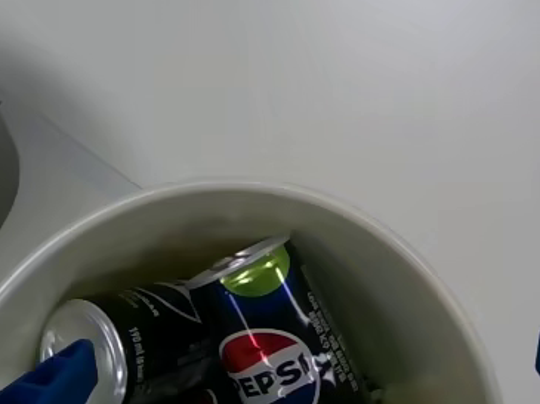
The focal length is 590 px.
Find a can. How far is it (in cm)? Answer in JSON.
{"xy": [281, 351], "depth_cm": 23.7}
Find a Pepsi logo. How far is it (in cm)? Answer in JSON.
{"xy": [278, 381], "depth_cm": 23.7}
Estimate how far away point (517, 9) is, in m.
0.553
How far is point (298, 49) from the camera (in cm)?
50.9
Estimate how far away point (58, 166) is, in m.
0.449
